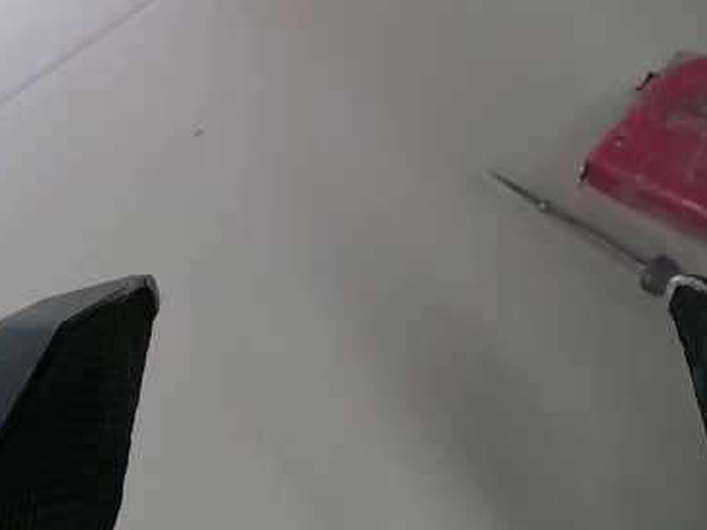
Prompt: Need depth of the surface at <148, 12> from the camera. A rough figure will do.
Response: 0.33 meters.

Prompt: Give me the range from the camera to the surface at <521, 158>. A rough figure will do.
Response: 0.25 meters.

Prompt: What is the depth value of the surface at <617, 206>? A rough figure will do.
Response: 0.24 meters.

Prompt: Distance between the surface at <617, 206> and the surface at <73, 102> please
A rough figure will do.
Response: 0.22 meters.

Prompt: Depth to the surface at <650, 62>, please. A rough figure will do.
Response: 0.26 meters.

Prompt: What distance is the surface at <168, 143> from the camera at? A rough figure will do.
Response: 0.30 meters.

